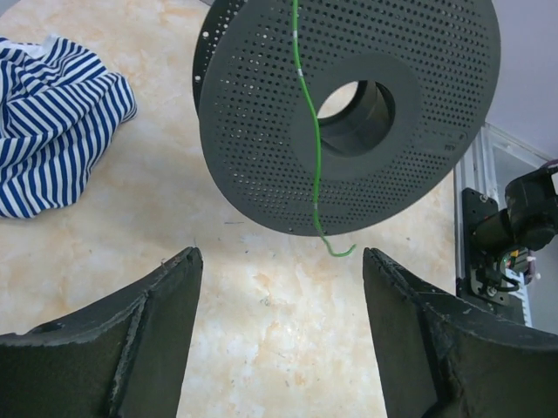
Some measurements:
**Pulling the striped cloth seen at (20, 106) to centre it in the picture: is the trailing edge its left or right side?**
left

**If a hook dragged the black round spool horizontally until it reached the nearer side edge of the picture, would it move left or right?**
right

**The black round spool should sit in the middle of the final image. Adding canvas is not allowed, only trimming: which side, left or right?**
left

